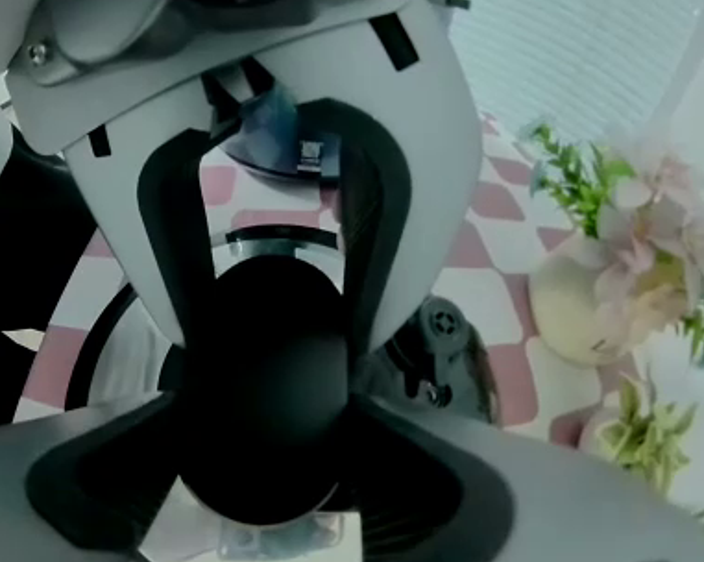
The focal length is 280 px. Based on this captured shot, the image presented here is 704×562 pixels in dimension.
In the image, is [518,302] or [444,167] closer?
[444,167]

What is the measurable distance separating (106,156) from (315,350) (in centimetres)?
9.5

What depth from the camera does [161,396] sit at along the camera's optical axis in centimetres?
6.8

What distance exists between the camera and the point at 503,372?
22.1 centimetres

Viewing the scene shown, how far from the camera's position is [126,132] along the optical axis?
0.058 m

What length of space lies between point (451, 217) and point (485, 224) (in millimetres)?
254

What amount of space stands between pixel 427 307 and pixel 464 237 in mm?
191

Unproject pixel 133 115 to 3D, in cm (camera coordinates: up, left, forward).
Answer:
(4.9, 6.0, 5.6)

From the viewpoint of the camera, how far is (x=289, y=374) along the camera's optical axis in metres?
0.086

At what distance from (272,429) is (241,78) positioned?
0.331 ft

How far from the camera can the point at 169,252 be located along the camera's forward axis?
86 millimetres

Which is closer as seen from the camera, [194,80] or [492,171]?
[194,80]

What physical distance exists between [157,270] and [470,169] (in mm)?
112

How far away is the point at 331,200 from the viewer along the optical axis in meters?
0.276

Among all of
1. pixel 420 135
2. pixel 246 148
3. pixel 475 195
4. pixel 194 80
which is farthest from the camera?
pixel 475 195

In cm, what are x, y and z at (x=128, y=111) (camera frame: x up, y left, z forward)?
(5.0, 6.1, 5.5)

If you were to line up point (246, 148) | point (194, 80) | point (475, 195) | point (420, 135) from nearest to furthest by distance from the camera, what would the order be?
point (194, 80) < point (420, 135) < point (246, 148) < point (475, 195)

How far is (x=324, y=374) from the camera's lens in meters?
0.089

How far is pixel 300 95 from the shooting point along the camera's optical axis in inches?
2.53

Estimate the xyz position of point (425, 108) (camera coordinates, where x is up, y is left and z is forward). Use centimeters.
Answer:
(4.6, -2.3, 7.1)

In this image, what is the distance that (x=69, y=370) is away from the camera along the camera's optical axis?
130 millimetres

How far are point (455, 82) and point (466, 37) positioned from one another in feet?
2.045

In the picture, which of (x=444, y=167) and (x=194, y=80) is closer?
(x=194, y=80)
